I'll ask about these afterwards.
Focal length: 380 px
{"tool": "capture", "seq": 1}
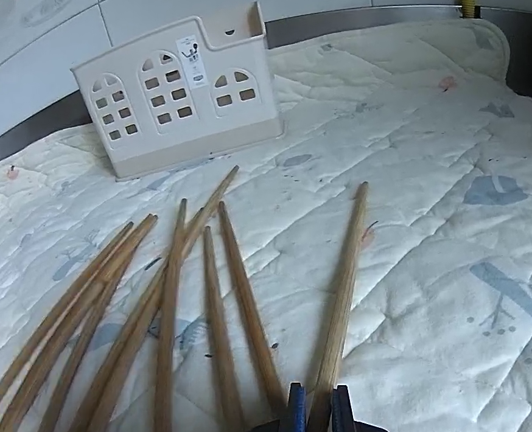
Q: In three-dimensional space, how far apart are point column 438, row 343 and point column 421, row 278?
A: Estimated: 1.5in.
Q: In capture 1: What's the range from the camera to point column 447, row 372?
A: About 4.7in from the camera.
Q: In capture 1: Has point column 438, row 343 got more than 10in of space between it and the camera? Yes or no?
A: no
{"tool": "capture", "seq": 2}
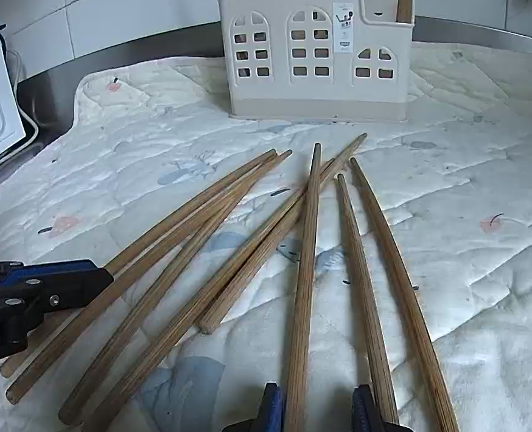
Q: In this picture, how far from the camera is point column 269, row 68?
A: It's roughly 14.5in from the lens.
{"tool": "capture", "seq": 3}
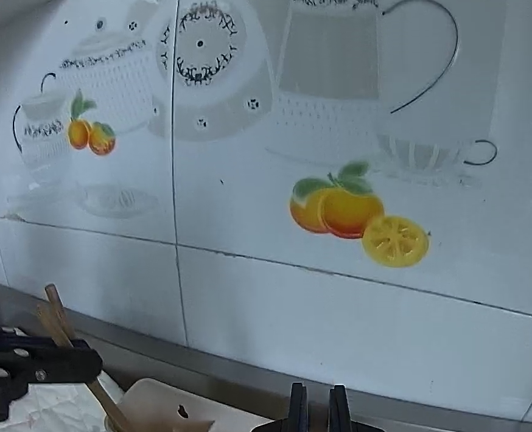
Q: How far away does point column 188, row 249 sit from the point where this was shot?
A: I'd say 12.2in.
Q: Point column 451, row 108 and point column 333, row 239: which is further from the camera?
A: point column 333, row 239
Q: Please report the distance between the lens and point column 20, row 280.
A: Close to 17.3in.
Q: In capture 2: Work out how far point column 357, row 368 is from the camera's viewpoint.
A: That's 4.9in.
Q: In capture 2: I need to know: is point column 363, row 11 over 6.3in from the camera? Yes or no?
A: yes
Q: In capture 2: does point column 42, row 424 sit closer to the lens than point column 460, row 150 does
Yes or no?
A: yes
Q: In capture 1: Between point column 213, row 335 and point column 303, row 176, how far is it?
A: They're about 5.9in apart.
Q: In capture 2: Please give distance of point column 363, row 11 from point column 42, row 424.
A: 14.9in
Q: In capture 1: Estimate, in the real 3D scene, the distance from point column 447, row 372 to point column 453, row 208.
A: Roughly 4.5in.
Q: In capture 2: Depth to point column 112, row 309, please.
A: That's 6.8in.
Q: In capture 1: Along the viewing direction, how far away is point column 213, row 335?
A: Approximately 6.7in.
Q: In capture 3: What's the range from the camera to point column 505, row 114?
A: Somewhere near 7.6in.
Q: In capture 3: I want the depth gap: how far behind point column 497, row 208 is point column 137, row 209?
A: My estimate is 4.2in.
